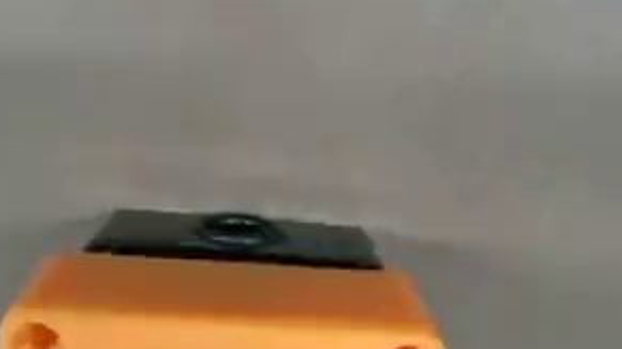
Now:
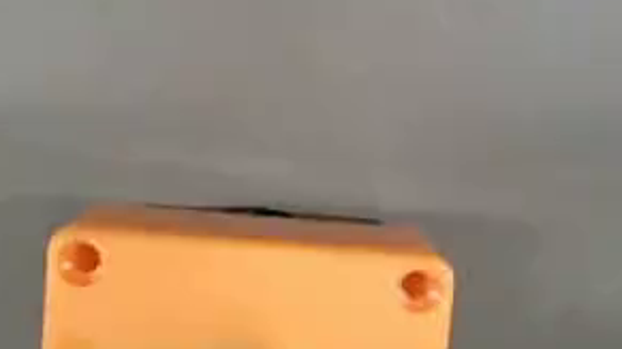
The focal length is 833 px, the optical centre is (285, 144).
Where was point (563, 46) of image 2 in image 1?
[560, 52]
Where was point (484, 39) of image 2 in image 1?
[478, 44]
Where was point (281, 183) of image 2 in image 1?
[263, 190]
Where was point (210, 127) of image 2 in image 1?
[189, 130]
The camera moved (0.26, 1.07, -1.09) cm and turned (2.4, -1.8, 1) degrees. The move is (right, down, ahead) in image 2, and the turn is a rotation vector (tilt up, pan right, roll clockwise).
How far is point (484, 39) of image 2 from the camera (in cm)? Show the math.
In image 1: (478, 44)
Lens distortion: small
Corrected for the turn = (478, 44) rotated by (-2.4, 1.8, -1) degrees = (503, 75)
Shift in y = 75 - 39 = 36 px
Pixels from centre = 75 - 144 = -69 px
Depth = (focal length · move down - pixels from centre · move ahead) / shift = (833 · 1.07 - (-69) · (-1.09)) / 36 = (891.31 - 75.21) / 36 = 816.1 / 36 = 22.7 cm
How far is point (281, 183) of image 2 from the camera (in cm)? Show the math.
In image 1: (263, 190)
Lens distortion: small
Corrected for the turn = (263, 190) rotated by (-2.4, 1.8, -1) degrees = (290, 225)
Shift in y = 225 - 183 = 42 px
Pixels from centre = 225 - 144 = 81 px
Depth = (focal length · move down - pixels from centre · move ahead) / shift = (833 · 1.07 - 81 · (-1.09)) / 42 = (891.31 - (-88.29)) / 42 = 979.6 / 42 = 23.3 cm
